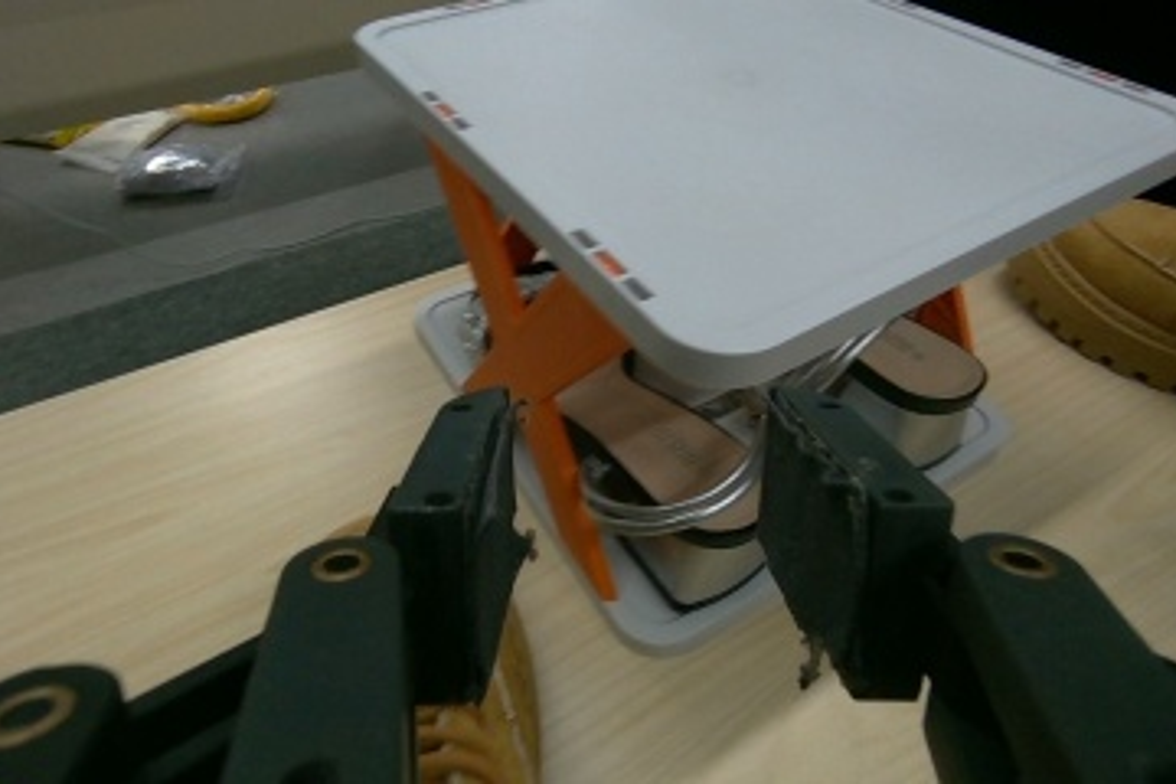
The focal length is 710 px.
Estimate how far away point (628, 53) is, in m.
0.296
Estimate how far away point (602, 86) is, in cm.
27.4
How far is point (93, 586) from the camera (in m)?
0.312
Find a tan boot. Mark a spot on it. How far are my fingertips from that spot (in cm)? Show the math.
Where the fingertips would meet: pixel (645, 439), depth ≈ 11.4 cm
Tan boot: pixel (1148, 285), depth ≈ 38.7 cm
Forward = object depth - fingertip depth = 38.7 - 11.4 = 27.3 cm
Right of the fingertips ≈ 30.0 cm
Down from the fingertips ≈ -6.6 cm
Distance = √(forward² + right² + down²) = √(27.3² + 30.0² + (-6.6)²) = 41.1 cm
